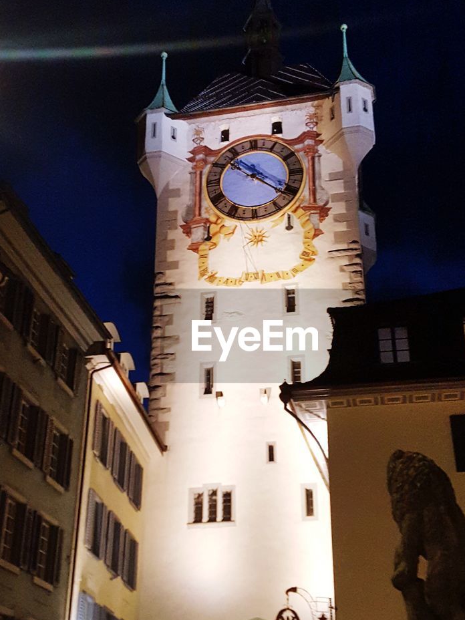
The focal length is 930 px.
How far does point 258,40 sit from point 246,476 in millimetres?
24997

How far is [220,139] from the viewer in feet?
126

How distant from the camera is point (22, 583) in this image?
19.9 metres

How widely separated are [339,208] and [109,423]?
44.4 ft

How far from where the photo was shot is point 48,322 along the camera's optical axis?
23.0 m

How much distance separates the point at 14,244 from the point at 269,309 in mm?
14544

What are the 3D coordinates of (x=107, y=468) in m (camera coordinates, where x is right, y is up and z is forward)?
(-3.57, -4.51, 26.43)

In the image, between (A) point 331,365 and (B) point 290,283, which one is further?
(B) point 290,283

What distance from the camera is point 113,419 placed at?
27.5 metres

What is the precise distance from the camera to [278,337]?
33.5 m

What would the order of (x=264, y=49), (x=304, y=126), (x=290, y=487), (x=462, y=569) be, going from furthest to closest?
(x=264, y=49) > (x=304, y=126) > (x=290, y=487) > (x=462, y=569)

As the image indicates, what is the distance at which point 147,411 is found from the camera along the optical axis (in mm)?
34816

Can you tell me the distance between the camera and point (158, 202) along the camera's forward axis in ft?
124

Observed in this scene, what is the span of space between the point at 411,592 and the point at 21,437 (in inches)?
509

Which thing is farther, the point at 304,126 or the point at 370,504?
the point at 304,126

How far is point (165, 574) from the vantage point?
3017 cm

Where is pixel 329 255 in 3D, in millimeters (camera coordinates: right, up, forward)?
(3600, 2029, 34549)

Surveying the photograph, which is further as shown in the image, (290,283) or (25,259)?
(290,283)

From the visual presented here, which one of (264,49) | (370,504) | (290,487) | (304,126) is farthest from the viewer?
(264,49)

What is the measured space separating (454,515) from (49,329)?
1494cm

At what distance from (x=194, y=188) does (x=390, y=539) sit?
20174 millimetres

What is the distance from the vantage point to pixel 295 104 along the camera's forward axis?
126 ft

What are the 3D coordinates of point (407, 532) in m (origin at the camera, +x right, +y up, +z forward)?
(1.89, -2.40, 9.93)
